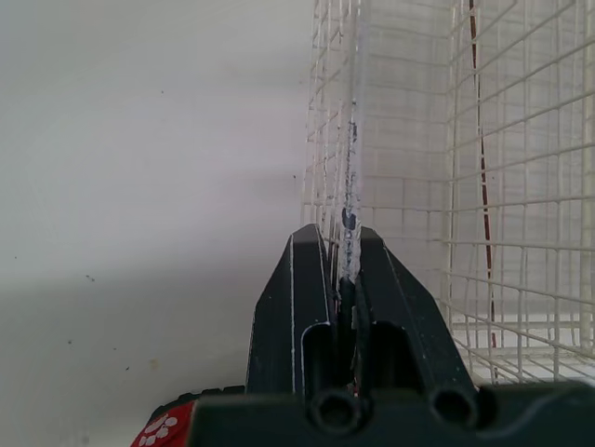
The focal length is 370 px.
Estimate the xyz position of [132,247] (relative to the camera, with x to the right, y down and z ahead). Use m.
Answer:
(-0.072, 0.011, 0.157)

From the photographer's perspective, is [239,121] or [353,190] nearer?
[353,190]

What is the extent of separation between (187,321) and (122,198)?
0.06 meters

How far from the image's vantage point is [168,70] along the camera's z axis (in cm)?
16.1

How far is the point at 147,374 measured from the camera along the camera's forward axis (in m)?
0.16

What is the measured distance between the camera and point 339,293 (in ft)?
0.23

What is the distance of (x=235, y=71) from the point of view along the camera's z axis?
0.17 meters

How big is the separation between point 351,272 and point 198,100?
0.13m

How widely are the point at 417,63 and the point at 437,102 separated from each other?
0.02 meters

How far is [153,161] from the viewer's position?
15.9cm

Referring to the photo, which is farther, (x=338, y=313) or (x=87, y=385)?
(x=87, y=385)

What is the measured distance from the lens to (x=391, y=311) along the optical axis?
63 millimetres

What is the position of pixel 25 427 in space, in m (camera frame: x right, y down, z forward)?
(-0.113, 0.085, 0.149)

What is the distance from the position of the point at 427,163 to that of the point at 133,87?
14.1cm

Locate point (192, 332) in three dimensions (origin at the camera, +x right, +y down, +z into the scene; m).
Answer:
(-0.047, 0.049, 0.161)

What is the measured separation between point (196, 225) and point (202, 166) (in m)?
0.03

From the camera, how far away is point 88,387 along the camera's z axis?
0.503ft

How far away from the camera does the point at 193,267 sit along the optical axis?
16.1 cm

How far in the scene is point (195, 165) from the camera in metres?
0.16

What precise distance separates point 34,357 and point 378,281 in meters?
0.16
